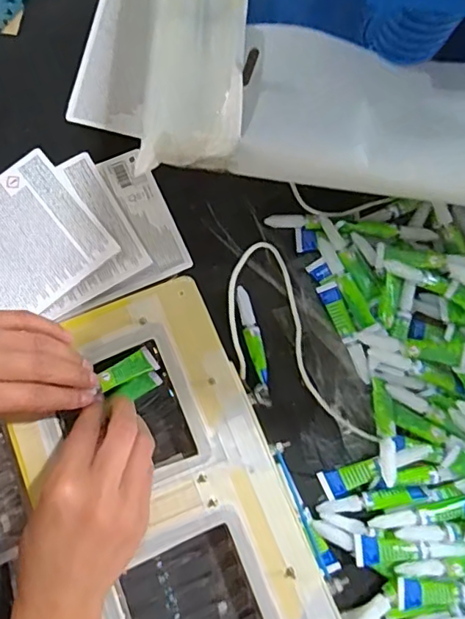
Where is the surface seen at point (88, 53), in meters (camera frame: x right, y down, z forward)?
(-0.130, -0.232, 0.458)

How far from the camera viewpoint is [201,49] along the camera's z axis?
0.337 metres

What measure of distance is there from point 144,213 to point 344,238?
16.8cm

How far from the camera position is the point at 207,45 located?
337 millimetres

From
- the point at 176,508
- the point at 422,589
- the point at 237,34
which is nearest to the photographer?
the point at 237,34

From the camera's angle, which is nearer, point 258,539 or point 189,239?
point 258,539

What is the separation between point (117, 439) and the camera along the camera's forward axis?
34.6 centimetres

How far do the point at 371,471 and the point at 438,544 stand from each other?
62 mm

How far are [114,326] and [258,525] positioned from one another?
17.1 centimetres

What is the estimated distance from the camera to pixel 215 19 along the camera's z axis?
1.106ft

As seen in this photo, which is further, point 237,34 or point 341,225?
point 341,225

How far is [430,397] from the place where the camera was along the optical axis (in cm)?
46.7

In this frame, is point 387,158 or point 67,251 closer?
point 387,158

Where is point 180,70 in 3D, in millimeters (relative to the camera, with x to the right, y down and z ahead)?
(-34, -156, 340)

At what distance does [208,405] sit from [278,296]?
11.5 cm

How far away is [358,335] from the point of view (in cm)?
45.9

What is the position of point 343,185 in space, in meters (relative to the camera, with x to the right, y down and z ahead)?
(0.071, -0.086, 0.381)

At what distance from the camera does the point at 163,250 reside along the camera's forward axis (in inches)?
18.15

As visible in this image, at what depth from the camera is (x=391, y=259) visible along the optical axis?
46.3 centimetres

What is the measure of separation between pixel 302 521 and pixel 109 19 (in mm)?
446

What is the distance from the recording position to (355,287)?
0.463m

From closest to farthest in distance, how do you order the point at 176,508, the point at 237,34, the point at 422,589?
the point at 237,34, the point at 176,508, the point at 422,589

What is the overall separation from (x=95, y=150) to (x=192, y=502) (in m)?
0.289
